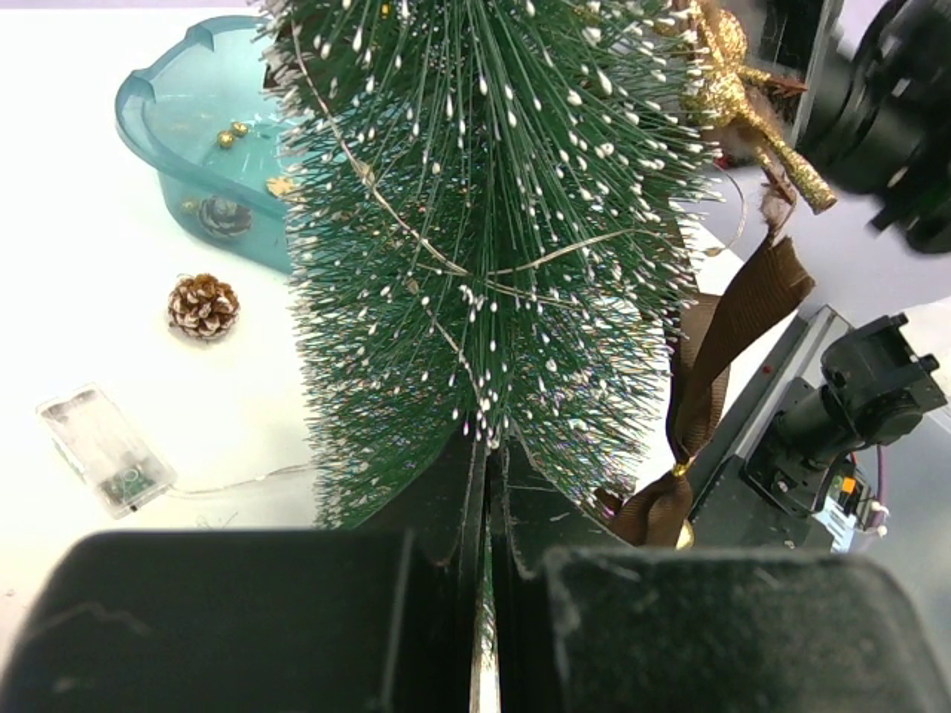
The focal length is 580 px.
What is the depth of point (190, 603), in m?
0.031
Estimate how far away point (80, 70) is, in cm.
50.9
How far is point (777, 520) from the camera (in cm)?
50.6
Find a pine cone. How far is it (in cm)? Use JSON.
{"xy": [202, 303], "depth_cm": 37.8}
